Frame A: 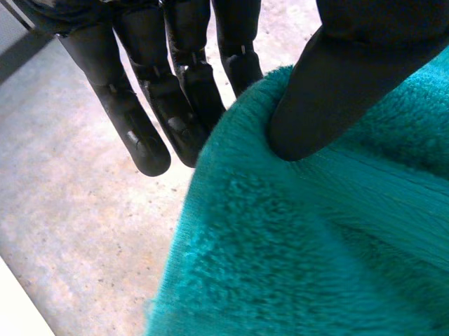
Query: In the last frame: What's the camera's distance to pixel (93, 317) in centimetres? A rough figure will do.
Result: 64 centimetres
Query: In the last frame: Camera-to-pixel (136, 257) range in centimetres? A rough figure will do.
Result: 67 centimetres
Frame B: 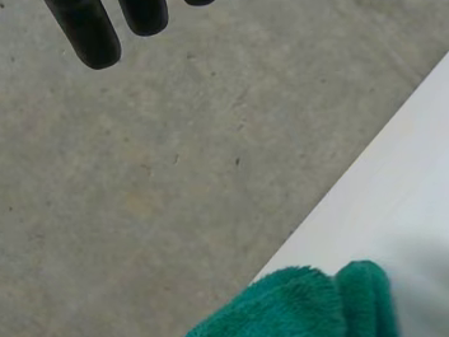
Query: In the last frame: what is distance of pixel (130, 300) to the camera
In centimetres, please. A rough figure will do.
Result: 55 centimetres
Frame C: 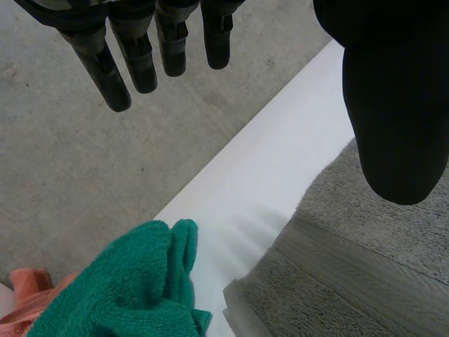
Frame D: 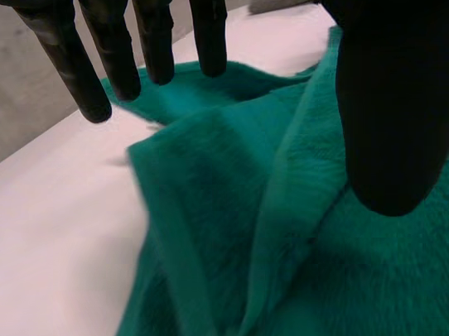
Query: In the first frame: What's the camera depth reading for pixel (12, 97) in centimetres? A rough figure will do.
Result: 94 centimetres
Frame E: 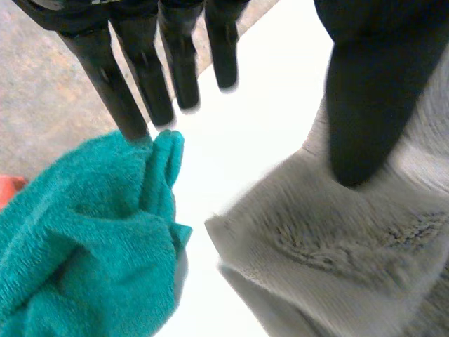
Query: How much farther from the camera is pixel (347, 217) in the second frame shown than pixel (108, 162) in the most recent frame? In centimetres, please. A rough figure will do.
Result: 23 centimetres
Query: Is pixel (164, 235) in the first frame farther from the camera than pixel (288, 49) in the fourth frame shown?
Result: Yes
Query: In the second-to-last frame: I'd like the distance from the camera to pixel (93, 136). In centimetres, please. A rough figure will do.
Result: 45 centimetres
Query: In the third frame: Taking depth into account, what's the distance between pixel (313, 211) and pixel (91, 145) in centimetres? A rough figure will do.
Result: 50 centimetres
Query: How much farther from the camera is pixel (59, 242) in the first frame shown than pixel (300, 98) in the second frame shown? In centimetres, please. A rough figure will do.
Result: 18 centimetres
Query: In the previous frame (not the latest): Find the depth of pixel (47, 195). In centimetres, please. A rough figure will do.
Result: 35 centimetres
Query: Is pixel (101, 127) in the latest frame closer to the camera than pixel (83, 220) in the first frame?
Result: Yes
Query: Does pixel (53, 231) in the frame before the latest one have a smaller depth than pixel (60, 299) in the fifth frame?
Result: No
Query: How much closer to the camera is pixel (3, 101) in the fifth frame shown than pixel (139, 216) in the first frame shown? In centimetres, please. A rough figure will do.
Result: 21 centimetres
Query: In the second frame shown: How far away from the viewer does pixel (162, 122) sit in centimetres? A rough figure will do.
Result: 54 centimetres
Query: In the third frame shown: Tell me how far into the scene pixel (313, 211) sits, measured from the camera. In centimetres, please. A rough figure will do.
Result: 28 centimetres
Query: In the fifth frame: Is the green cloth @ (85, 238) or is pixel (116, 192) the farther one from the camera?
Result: Pixel (116, 192)
